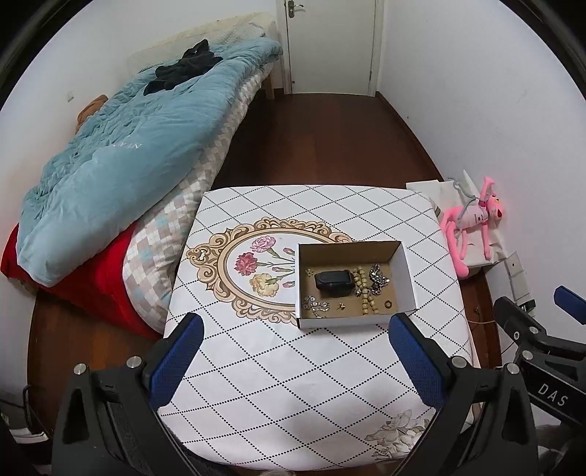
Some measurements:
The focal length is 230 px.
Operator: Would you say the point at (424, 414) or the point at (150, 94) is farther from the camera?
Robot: The point at (150, 94) is farther.
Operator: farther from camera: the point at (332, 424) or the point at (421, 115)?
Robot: I'd go with the point at (421, 115).
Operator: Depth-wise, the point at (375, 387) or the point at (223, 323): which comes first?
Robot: That would be the point at (375, 387).
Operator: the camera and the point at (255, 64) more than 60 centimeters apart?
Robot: yes
